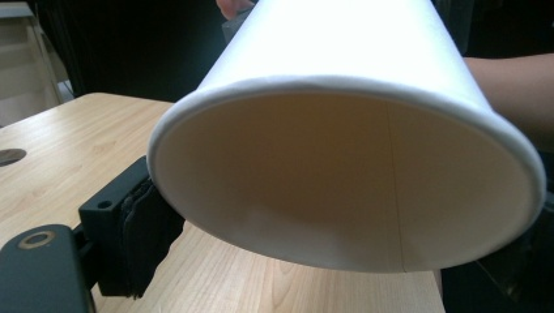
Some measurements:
**Question:** camera to point <4, 161> distance pls
[A] 30 inches [B] 14 inches
**Answer:** B

**Question:** camera to point <26, 150> distance pls
[A] 7 inches [B] 31 inches [C] 3 inches [D] 15 inches
**Answer:** D

**Question:** camera to point <166, 238> distance pls
[A] 7 inches [B] 35 inches [C] 16 inches [D] 3 inches
**Answer:** D

**Question:** camera to point <59, 132> distance pls
[A] 30 inches [B] 17 inches
**Answer:** B

